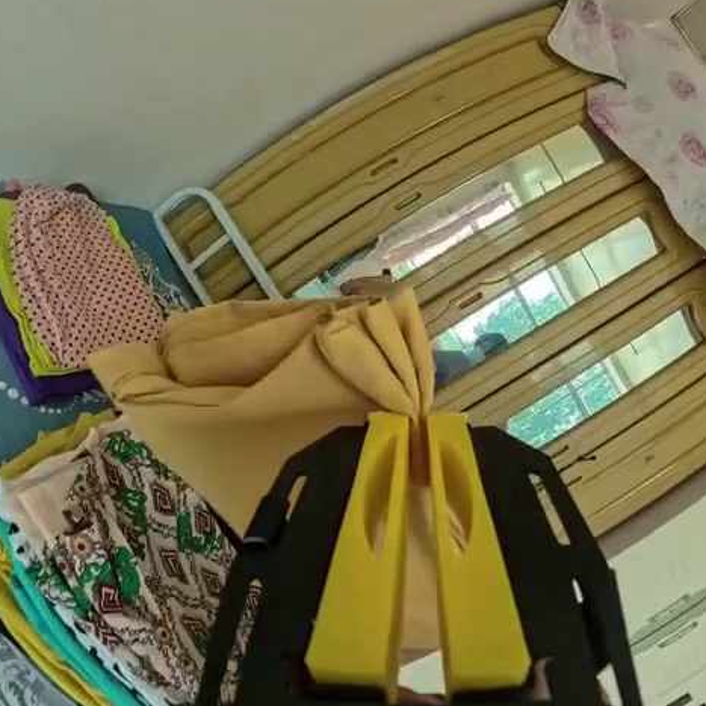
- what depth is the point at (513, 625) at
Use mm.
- About 58 mm.
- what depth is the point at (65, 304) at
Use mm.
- About 827 mm.
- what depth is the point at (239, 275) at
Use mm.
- About 1682 mm.
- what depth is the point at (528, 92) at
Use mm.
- About 1651 mm.
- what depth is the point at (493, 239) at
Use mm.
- About 1792 mm.
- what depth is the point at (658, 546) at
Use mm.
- About 1777 mm.
